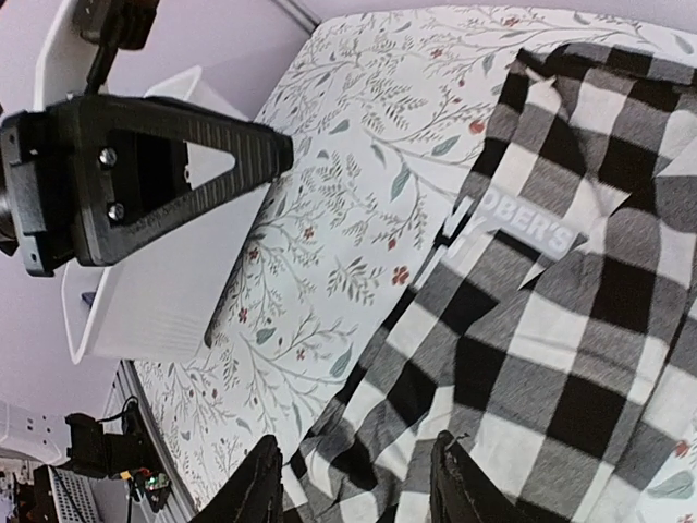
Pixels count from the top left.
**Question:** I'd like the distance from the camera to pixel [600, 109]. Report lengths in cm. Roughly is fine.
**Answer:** 22 cm

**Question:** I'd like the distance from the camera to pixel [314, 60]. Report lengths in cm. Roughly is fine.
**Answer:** 52 cm

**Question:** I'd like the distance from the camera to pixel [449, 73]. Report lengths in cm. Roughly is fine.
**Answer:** 35 cm

